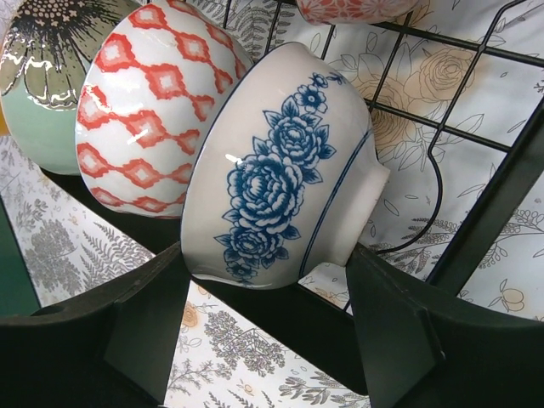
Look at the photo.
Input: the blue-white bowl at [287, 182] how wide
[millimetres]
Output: 62 mm
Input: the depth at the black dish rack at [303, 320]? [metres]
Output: 0.197 m
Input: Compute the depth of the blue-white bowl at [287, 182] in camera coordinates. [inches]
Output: 4.2 in
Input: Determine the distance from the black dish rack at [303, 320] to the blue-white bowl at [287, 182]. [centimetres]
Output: 11.8 cm
